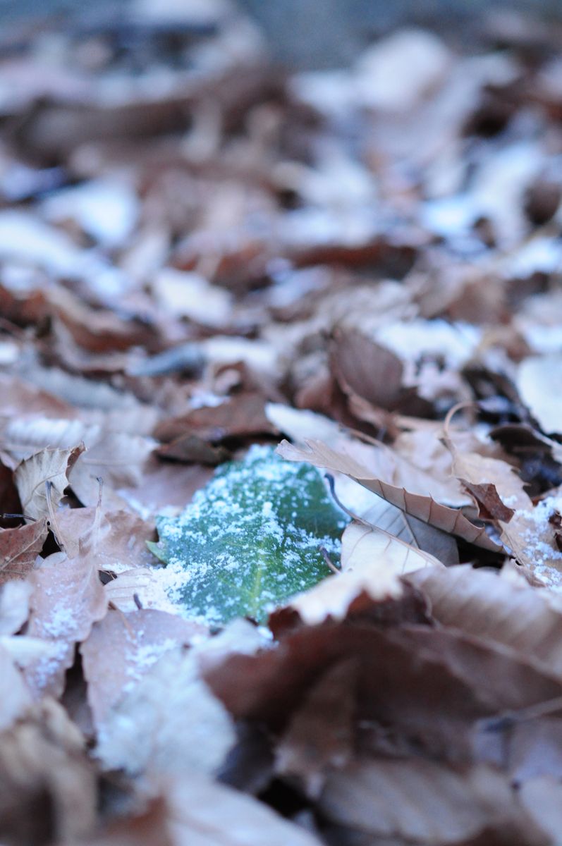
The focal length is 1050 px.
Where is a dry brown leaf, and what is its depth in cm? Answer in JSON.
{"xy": [391, 491], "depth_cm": 28.6}
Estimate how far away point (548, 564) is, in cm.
28.0
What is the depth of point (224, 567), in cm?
28.0
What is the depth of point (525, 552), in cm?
28.2
